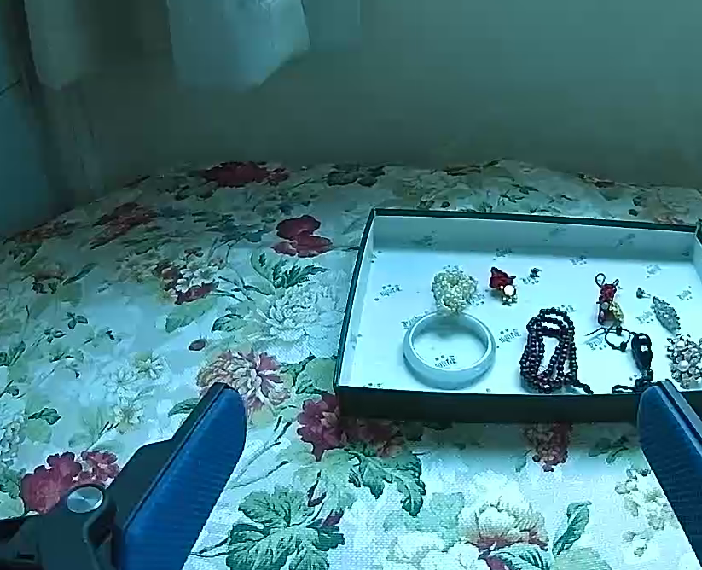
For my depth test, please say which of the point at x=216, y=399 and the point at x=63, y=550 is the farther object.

point at x=216, y=399

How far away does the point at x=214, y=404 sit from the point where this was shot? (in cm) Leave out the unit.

11.2

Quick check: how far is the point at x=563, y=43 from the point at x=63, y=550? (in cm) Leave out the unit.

68.9

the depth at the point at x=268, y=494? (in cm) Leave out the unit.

31.8

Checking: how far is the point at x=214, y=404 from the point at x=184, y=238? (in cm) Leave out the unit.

47.0

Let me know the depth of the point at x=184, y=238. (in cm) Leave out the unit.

55.1

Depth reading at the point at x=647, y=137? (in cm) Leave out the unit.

62.5

